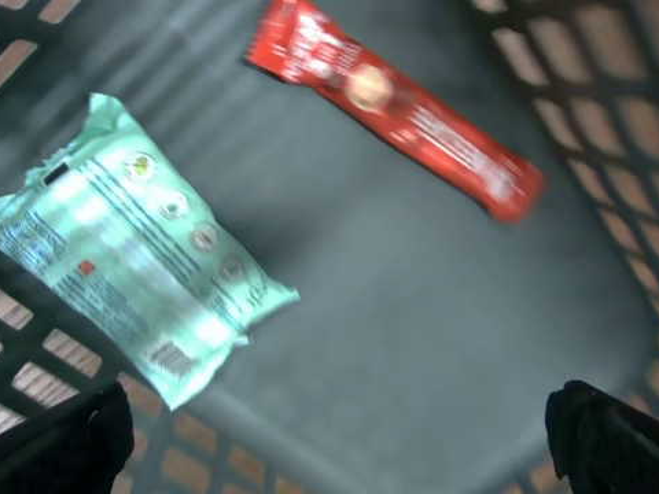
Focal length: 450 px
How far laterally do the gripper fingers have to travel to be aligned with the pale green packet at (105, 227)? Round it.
I'd say 9 cm to the left.

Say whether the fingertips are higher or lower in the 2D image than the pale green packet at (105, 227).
The fingertips are lower in the 2D image.

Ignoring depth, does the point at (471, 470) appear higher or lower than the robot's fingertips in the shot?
In the shot, the point at (471, 470) appears lower than the robot's fingertips.

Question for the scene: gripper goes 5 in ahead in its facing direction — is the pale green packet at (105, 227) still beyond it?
No

